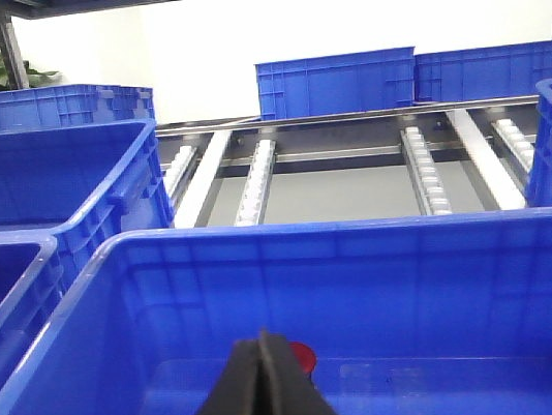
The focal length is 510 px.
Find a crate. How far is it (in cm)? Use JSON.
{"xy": [369, 80], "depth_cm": 130.4}
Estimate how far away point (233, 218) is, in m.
0.833
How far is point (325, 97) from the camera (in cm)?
133.1
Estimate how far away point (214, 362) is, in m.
0.529
